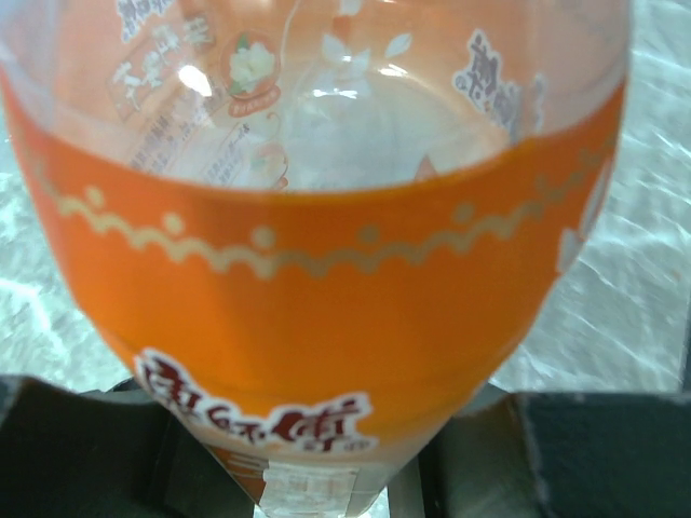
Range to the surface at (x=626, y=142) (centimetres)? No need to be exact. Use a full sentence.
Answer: The camera sees the surface at (x=626, y=142) at a depth of 24 centimetres.
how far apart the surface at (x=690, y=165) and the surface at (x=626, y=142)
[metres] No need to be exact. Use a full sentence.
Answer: Between the surface at (x=690, y=165) and the surface at (x=626, y=142), the distance is 0.03 metres.
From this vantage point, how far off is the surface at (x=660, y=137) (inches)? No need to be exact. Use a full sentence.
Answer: The surface at (x=660, y=137) lies at roughly 9 inches from the camera.
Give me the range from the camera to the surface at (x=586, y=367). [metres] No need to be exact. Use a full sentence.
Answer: The estimated depth of the surface at (x=586, y=367) from the camera is 0.22 metres.
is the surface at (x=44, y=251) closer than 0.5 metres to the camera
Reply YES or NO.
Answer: YES.
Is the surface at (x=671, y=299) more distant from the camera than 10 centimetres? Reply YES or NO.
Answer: YES.
